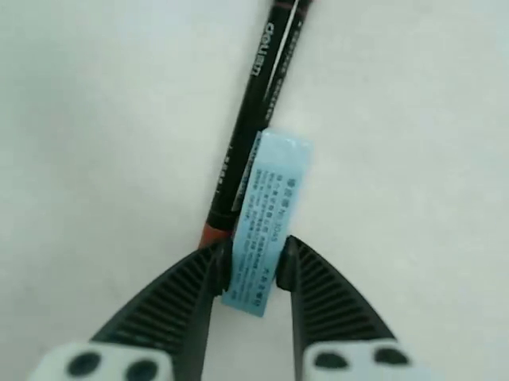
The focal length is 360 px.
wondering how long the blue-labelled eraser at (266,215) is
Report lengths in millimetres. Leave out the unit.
66

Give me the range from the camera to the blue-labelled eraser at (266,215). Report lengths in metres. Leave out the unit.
0.124

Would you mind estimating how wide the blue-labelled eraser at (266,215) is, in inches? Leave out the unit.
0.7

